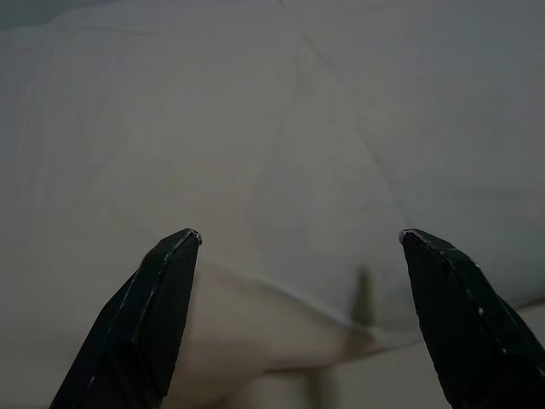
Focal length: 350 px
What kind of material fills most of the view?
Pale, wrinkled fabric
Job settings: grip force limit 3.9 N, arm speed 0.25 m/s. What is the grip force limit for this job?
3.9 N
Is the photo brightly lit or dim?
Dim
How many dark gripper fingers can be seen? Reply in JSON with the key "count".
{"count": 2}
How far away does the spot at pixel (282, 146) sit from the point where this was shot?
18.7 centimetres.
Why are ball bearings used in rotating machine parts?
They reduce friction so the parts can turn smoothly while carrying a load.
